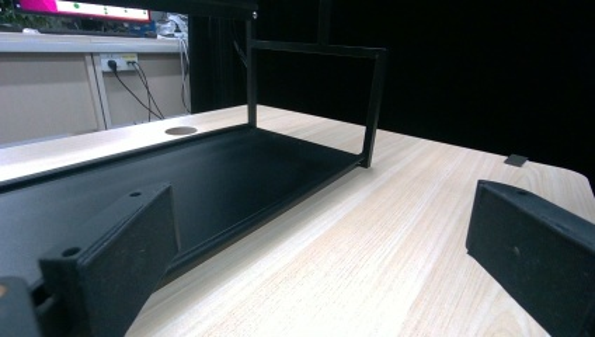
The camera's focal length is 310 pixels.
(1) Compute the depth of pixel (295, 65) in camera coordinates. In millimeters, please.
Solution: approx. 1320 mm
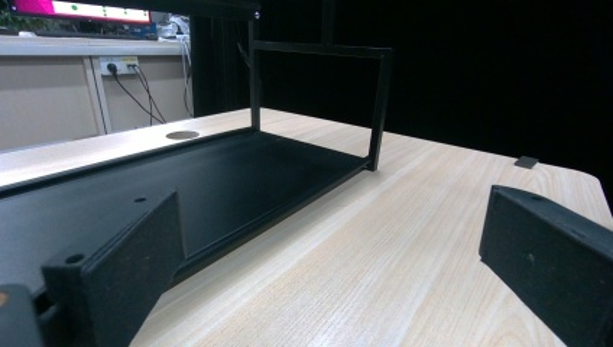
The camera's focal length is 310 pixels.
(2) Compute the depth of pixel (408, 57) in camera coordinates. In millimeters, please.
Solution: approx. 1081 mm
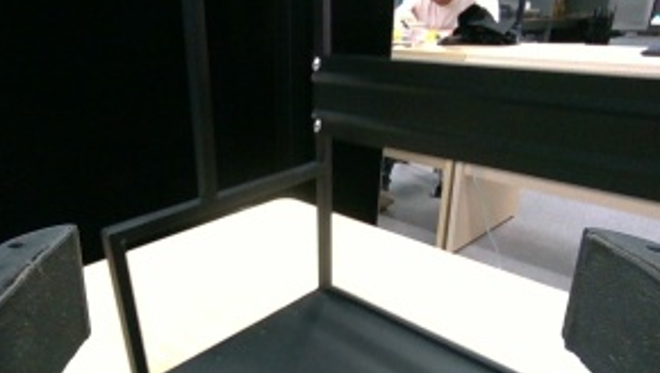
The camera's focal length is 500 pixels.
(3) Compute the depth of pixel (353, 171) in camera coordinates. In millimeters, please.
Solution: approx. 1594 mm
